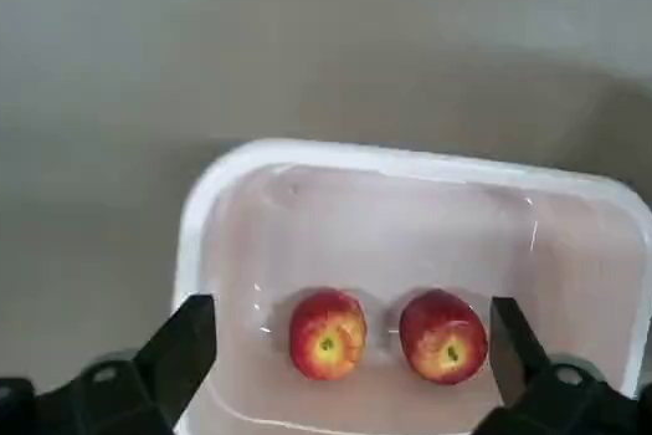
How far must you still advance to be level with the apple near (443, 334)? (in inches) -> Roughly 9.0 inches.
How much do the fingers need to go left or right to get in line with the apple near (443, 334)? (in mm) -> 57 millimeters to the right.
